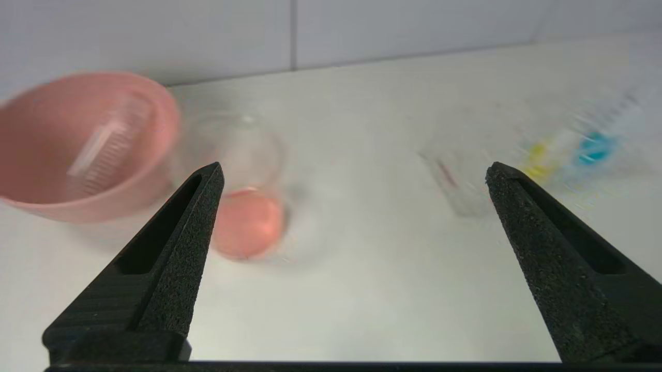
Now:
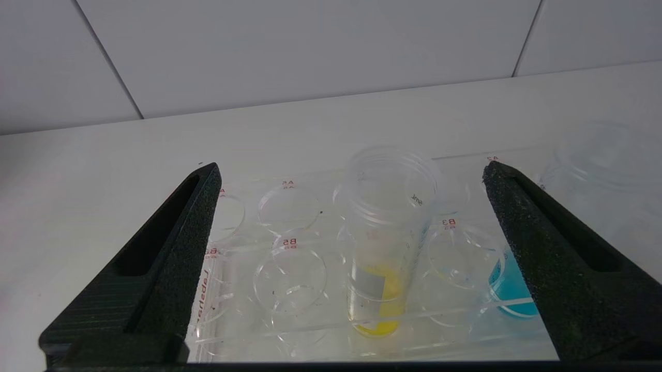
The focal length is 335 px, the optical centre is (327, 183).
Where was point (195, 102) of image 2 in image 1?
[337, 56]
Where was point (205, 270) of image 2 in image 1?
[419, 163]
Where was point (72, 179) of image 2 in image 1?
[280, 116]
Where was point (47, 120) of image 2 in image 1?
[223, 72]
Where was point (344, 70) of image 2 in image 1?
[441, 34]
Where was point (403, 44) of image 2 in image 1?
[481, 16]
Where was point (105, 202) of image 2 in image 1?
[320, 130]
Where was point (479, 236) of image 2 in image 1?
[551, 134]
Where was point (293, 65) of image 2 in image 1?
[412, 30]
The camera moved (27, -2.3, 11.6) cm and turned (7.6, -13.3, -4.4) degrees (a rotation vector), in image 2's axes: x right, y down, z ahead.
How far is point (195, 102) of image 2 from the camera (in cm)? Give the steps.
Same point in image 1: (337, 56)
Lens distortion: small
With the camera's turn undone = (337, 56) rotated by (-7.6, 13.3, 4.4) degrees = (423, 105)
Disparity in x = 423 - 195 = 228 px
Pixels from centre = 423 - 327 = 96 px
Depth = (focal length * move right - pixels from centre * move ahead) / disparity = (335 * 27 - 96 * 11.6) / 228 = (9045 - 1113.6) / 228 = 7931.4 / 228 = 34.8 cm
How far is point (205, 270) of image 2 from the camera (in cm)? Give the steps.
Same point in image 1: (419, 163)
Lens distortion: small
With the camera's turn undone = (419, 163) rotated by (-7.6, 13.3, 4.4) degrees = (510, 219)
Disparity in x = 510 - 205 = 305 px
Pixels from centre = 510 - 327 = 183 px
Depth = (focal length * move right - pixels from centre * move ahead) / disparity = (335 * 27 - 183 * 11.6) / 305 = (9045 - 2122.8) / 305 = 6922.2 / 305 = 22.7 cm
